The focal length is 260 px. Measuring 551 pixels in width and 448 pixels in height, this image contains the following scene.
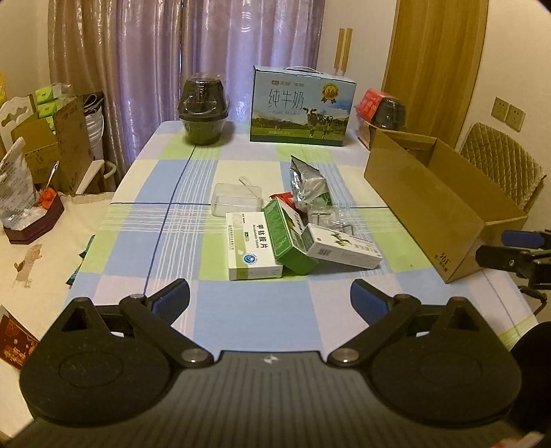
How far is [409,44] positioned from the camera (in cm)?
66.3

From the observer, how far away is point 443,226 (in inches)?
13.99

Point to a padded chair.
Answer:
[499, 165]

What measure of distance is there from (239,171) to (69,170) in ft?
3.034

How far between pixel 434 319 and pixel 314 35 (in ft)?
5.464

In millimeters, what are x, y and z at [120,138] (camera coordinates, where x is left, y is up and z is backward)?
(1004, 535, -1434)

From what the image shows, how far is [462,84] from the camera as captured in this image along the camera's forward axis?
76.9cm

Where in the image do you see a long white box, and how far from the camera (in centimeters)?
[343,246], 33.2 centimeters

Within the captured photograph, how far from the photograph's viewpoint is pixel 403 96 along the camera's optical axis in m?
0.800

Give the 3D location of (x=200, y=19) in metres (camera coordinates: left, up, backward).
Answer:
(0.412, 1.157, -1.119)

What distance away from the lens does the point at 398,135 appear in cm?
53.2

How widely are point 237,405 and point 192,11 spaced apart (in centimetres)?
165.9

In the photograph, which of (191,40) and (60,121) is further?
(191,40)

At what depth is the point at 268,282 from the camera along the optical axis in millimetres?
339

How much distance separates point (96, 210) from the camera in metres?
0.805

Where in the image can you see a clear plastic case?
(236, 200)

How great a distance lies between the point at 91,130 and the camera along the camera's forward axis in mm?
1144

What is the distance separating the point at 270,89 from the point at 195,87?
7.34 inches

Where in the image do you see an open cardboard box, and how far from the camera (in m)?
(430,203), 0.383 m

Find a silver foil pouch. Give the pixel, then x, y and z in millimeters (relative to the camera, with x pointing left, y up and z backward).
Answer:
(308,184), at (-68, 63, -469)

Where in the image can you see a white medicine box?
[250,245]

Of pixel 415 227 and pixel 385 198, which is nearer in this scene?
pixel 415 227

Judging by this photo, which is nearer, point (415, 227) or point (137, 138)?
point (415, 227)
